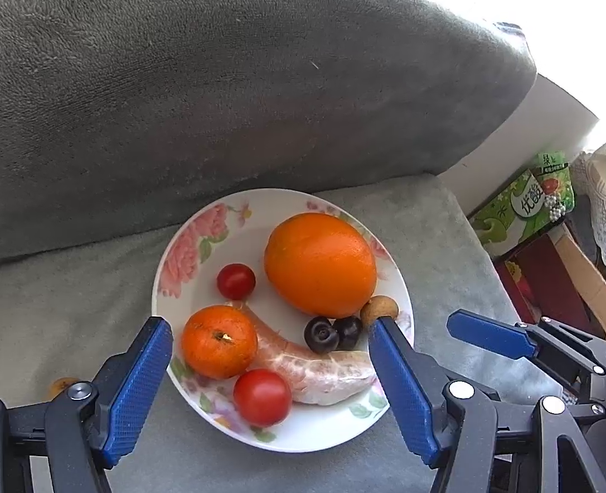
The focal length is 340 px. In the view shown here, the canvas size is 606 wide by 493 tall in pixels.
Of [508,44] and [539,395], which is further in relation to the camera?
[539,395]

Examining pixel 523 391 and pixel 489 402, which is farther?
pixel 523 391

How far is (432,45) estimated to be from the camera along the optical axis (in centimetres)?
18.2

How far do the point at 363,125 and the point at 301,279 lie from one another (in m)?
0.121

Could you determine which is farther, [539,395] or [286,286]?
[539,395]

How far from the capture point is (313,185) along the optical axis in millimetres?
292

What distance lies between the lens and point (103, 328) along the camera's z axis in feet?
0.611

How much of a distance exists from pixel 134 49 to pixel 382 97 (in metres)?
0.163

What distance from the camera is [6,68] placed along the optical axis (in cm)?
7.4

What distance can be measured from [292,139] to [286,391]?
15.5 centimetres

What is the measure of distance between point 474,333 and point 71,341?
0.821 ft

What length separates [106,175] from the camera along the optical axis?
163 mm

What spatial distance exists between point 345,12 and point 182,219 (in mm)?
178

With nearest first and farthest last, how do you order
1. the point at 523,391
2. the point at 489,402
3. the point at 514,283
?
1. the point at 489,402
2. the point at 523,391
3. the point at 514,283

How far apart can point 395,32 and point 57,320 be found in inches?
10.66

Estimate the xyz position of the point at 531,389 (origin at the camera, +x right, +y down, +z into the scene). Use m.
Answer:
(0.245, 0.152, 0.281)

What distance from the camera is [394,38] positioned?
16.7 centimetres

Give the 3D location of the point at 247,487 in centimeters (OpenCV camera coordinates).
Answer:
(-3.1, 15.1, 17.3)

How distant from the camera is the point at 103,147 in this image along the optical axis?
0.469 feet

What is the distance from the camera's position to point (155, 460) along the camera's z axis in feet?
0.532

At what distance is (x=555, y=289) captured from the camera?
60.3 cm

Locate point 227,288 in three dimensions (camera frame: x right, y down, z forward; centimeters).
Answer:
(-4.8, 2.7, 21.4)

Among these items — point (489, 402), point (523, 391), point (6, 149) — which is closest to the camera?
point (489, 402)
